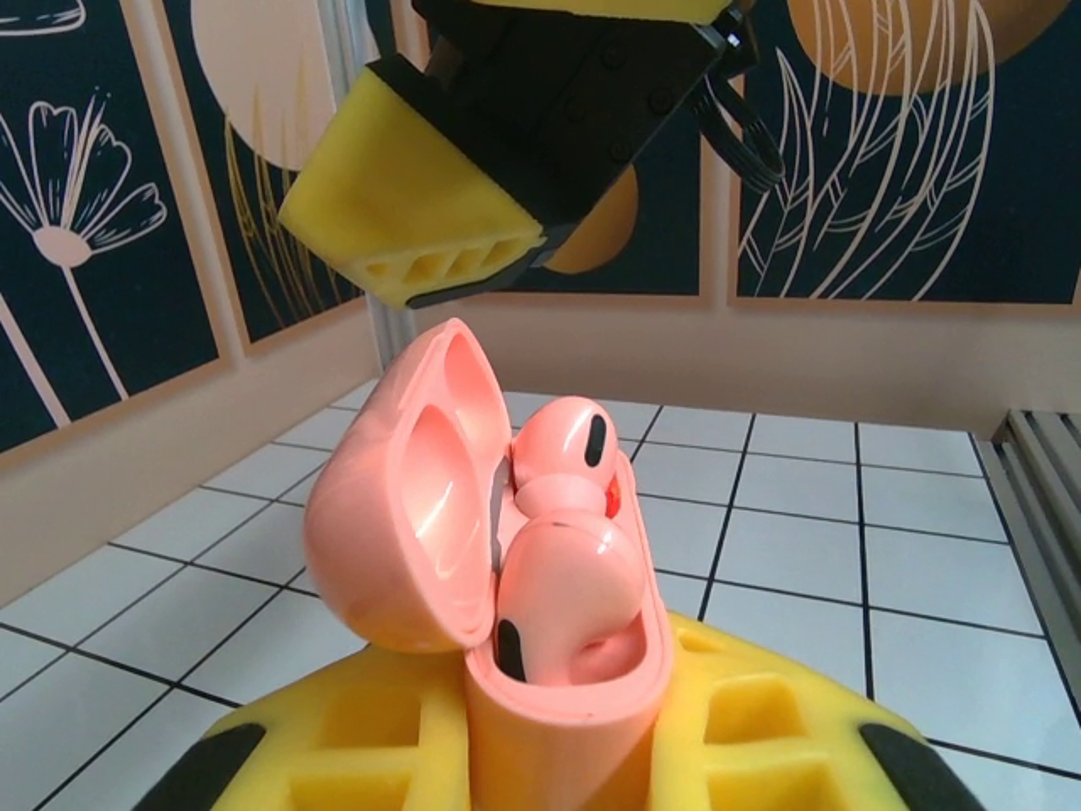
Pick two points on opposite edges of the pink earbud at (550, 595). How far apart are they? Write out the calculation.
Real span ≈ 1.5 cm
Edges: (499, 585), (638, 613)
Span in pixels = √((638 - 499)² + (613 - 585)²) = 142 px
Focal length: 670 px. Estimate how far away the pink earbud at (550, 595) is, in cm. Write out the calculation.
Distance = focal length × real span / span in pixels = 670 × 1.5 / 142 = 7.1 cm
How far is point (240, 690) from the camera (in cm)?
41.1
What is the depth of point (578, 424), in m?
0.094
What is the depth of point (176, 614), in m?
0.483
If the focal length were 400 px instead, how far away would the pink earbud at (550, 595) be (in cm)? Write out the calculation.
Distance = focal length × real span / span in pixels = 400 × 1.5 / 142 = 4.2 cm
